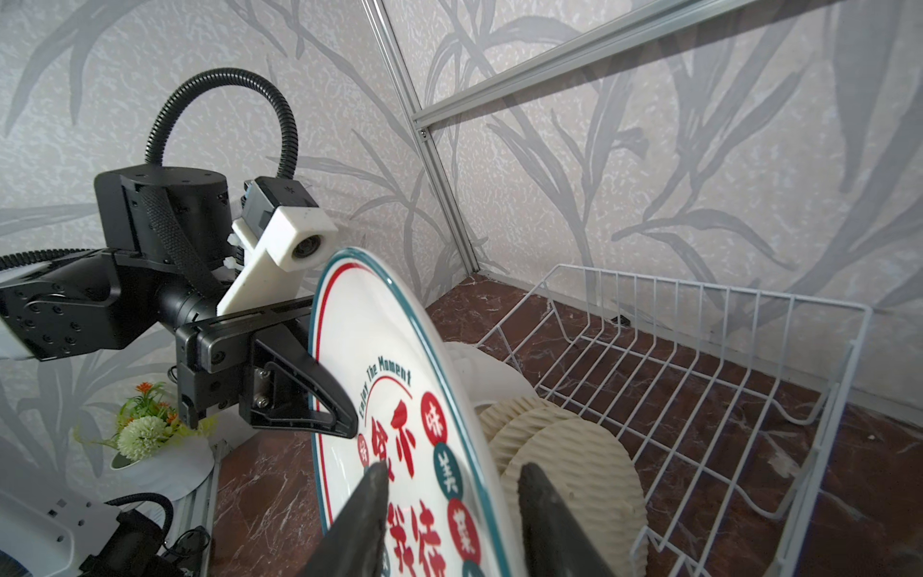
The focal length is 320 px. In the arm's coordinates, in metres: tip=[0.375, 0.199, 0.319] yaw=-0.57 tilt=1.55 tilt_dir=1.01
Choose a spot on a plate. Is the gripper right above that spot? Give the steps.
Plate: at (376, 343)
Going straight down, the gripper lands at: (453, 475)
Error right in the image ≈ -0.034 m
Error up in the image ≈ 0.062 m
Image right, in the arm's axes = (cos(yaw), sin(yaw)) = (cos(-0.57), sin(-0.57)) = (0.842, -0.540)
Image up, in the arm's axes = (-sin(yaw), cos(yaw)) = (0.540, 0.842)
Move = error right * image right + error up * image up = -0.034 * (0.842, -0.540) + 0.062 * (0.540, 0.842) = (0.005, 0.071) m
Goal = tip + move = (0.375, 0.199) + (0.005, 0.071) = (0.380, 0.270) m
Distance to move = sqrt(0.005^2 + 0.071^2) = 0.071 m
Lined up (within 0.02 m)? 0.071 >= 0.02, so no
